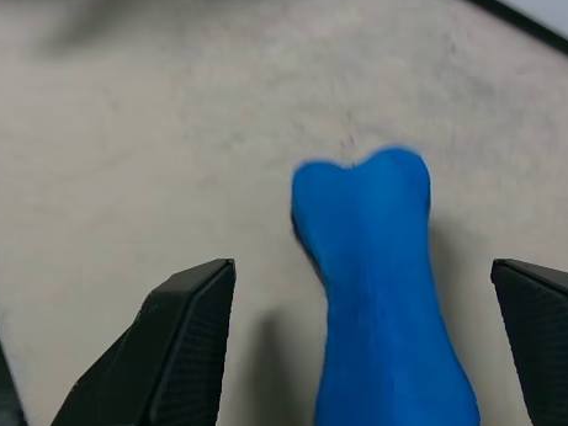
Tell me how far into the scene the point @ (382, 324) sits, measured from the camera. about 10.1 centimetres
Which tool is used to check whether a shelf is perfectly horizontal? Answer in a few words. A spirit level
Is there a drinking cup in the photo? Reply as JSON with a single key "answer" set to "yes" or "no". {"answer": "no"}
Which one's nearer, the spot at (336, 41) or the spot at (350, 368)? the spot at (350, 368)
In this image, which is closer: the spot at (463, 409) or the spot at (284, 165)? the spot at (463, 409)
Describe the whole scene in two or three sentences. A bright blue object with a two-lobed end, a bit like a bone, lies on a pale, mottled surface. Two dark, ridged gripper fingers reach in from the lower left and lower right, one on each side of it. The background is blurry, with dark edges in the top right and bottom left corners.
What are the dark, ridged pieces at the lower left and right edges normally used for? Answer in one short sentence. They are used for gripping and holding objects.
